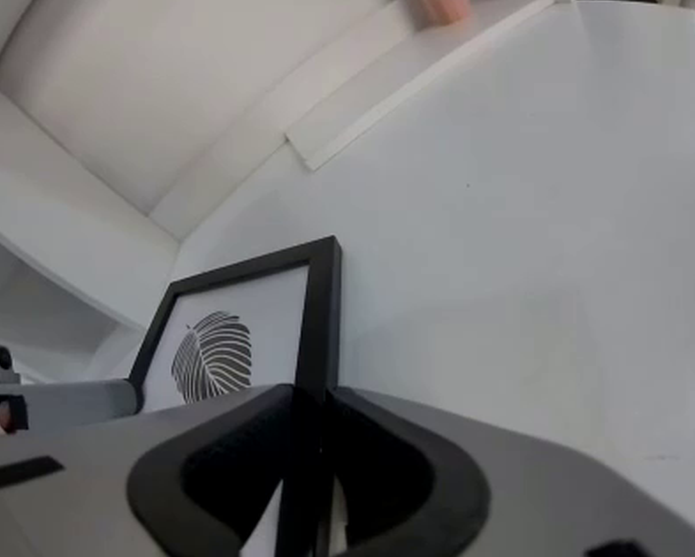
The surface at (211, 151) has a depth from the camera of 38 centimeters.
The surface at (421, 315) has a depth from the camera of 12 centimeters.
The surface at (197, 375) has a depth from the camera of 13 centimeters.
The surface at (292, 381) has a depth from the camera of 12 centimeters.
The surface at (511, 294) has a depth from the camera of 10 centimeters.
The surface at (450, 68) has a depth from the camera of 23 centimeters.
The distance from the camera to the surface at (99, 124) is 29 centimeters.
